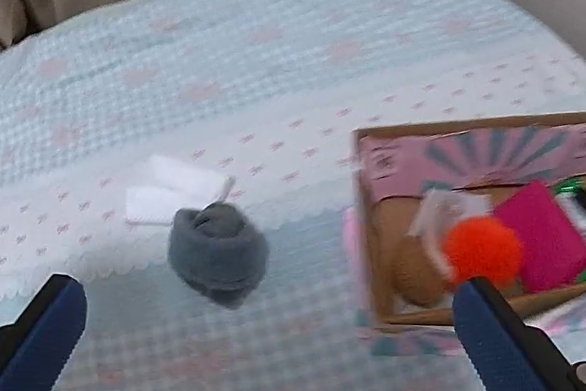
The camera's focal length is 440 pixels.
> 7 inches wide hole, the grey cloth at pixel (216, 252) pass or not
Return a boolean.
True
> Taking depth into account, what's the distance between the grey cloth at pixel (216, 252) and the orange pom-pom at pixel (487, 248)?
Roughly 9 inches.
